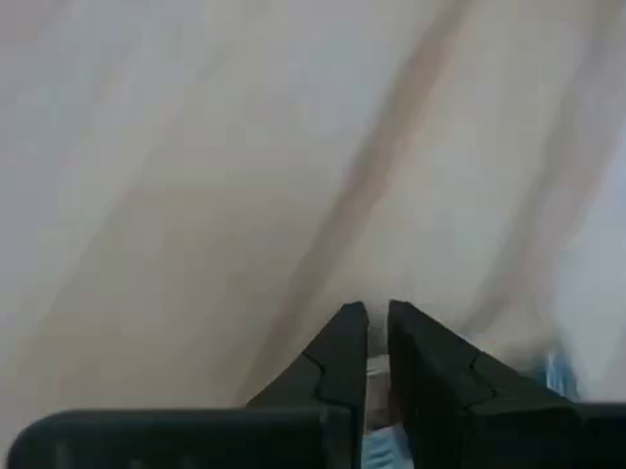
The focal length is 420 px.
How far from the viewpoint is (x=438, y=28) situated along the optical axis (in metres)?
0.113

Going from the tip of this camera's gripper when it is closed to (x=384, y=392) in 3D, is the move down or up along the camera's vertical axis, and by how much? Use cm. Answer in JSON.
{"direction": "down", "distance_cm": 1.9}

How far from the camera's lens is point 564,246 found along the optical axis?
11.6 centimetres

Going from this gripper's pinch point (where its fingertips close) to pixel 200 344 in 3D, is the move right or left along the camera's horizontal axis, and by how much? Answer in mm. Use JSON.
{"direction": "left", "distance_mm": 42}

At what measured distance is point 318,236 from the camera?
104mm

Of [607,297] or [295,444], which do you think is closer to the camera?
[295,444]

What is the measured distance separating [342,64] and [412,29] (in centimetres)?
2.3

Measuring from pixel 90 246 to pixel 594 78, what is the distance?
0.142 meters

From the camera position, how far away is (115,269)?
97 mm

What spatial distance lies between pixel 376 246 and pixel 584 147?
7.0 centimetres

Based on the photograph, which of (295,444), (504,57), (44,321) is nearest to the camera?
(295,444)

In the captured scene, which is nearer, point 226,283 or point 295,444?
point 295,444

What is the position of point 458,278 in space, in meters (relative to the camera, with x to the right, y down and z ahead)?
(0.039, 0.012, 0.110)

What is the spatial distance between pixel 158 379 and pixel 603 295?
121 millimetres

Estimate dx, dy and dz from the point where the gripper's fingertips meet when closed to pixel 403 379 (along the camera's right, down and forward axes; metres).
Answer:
(0.004, 0.010, -0.021)

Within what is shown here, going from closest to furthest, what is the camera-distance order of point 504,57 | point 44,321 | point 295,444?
point 295,444
point 44,321
point 504,57

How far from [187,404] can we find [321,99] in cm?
8.0

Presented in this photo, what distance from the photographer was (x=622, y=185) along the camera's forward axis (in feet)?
0.392

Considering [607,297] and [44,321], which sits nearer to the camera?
[44,321]

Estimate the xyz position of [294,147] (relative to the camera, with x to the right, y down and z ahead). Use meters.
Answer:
(-0.004, -0.021, 0.104)

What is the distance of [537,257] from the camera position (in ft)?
0.374

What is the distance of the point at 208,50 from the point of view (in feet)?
0.336

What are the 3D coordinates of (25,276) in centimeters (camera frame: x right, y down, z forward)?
(-6.3, 0.9, 9.4)

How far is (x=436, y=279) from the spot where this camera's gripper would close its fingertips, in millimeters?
19

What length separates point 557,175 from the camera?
0.382ft

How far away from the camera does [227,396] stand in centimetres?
10.0
